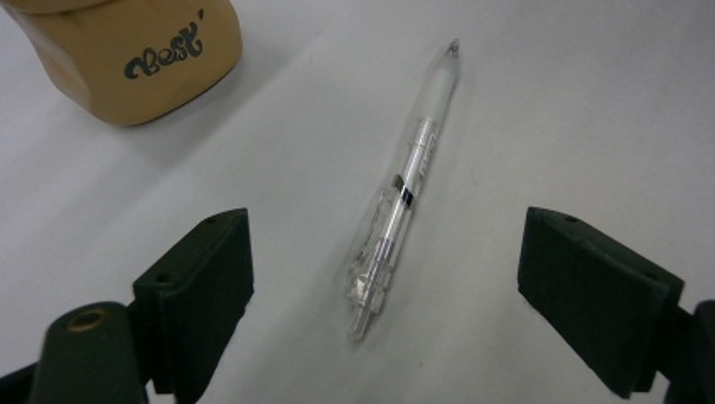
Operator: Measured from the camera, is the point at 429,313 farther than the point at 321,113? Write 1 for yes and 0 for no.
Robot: 0
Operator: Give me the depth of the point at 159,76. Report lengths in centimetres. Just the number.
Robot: 15.0
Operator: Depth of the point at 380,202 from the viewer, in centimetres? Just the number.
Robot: 15.1
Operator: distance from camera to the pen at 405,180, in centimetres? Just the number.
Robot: 15.0
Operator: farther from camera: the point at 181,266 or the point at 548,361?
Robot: point at 548,361
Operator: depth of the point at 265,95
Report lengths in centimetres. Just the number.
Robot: 17.8
